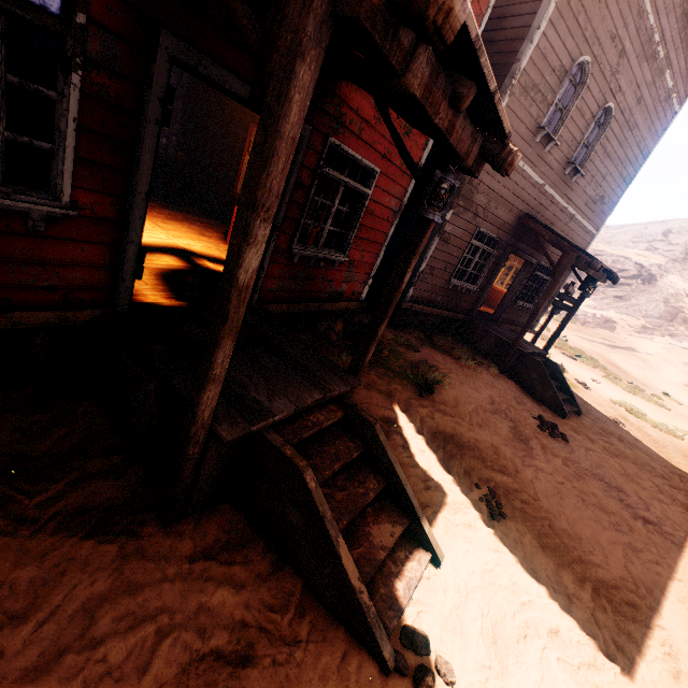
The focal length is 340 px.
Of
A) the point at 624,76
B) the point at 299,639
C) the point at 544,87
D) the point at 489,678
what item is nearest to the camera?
the point at 299,639

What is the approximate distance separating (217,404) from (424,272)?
693 centimetres

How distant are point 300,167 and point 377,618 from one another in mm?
4588

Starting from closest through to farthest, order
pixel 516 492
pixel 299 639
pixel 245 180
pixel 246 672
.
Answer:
1. pixel 245 180
2. pixel 246 672
3. pixel 299 639
4. pixel 516 492

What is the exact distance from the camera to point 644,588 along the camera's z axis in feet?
14.0

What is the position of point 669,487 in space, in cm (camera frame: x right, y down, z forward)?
(715, 315, 756)

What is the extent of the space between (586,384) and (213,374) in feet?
50.4

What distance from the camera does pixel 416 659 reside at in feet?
8.30

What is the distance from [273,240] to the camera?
4.37 meters

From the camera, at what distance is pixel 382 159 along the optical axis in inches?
214

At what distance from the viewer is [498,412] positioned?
22.6ft

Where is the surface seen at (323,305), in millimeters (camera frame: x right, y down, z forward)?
(-374, -681, 6141)

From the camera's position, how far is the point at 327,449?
3.29m

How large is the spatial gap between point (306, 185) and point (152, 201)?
5533 millimetres

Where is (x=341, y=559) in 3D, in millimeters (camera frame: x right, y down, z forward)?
(-19, 1549, 2473)

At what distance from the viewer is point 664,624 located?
12.7 ft

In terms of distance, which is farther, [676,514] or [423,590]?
[676,514]

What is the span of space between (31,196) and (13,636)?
108 inches

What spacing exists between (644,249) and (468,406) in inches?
2500

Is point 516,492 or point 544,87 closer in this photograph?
point 516,492

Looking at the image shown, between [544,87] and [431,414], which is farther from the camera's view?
[544,87]

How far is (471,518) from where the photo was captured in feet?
13.3

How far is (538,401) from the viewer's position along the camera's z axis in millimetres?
9328
